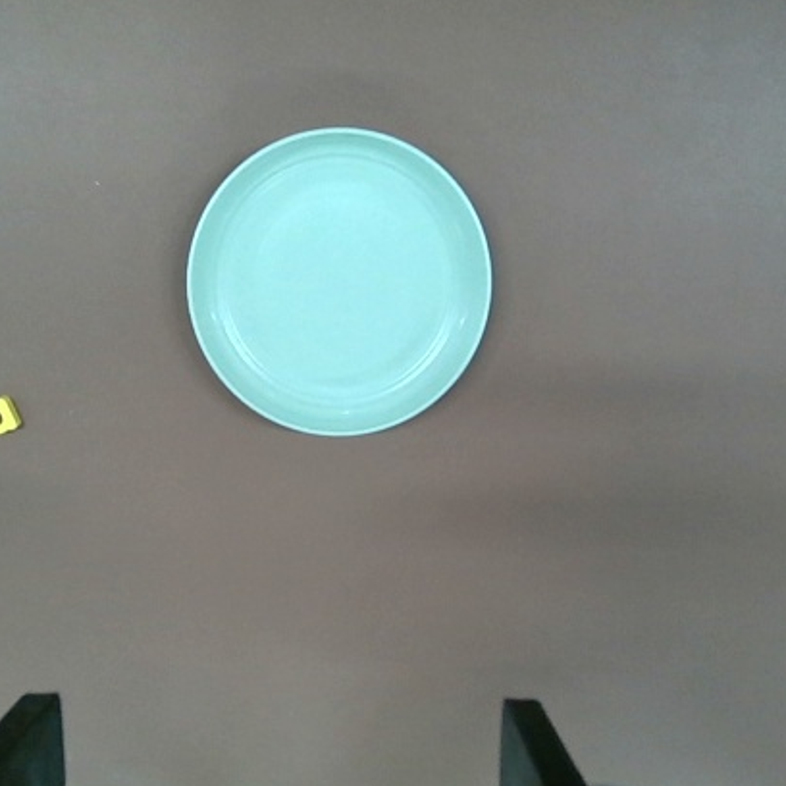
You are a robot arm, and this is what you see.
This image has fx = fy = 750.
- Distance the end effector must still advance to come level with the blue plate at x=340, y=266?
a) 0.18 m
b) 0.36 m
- b) 0.36 m
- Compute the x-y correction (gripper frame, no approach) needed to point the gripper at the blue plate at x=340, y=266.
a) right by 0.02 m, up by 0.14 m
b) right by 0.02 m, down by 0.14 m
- a) right by 0.02 m, up by 0.14 m
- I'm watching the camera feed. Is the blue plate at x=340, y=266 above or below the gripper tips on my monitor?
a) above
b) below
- a) above
